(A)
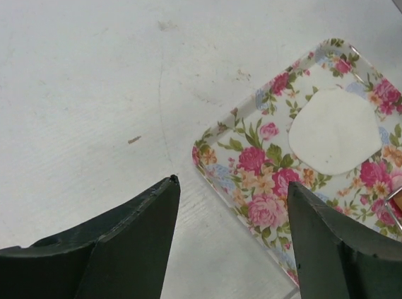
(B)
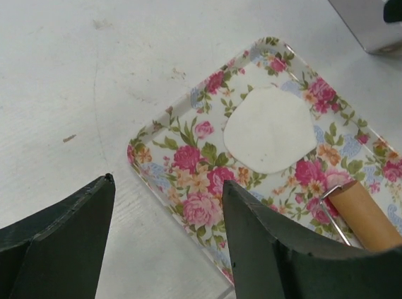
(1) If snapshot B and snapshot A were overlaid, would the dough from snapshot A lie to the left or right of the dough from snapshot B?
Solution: Right
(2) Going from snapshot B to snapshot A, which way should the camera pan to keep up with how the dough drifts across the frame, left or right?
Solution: Right
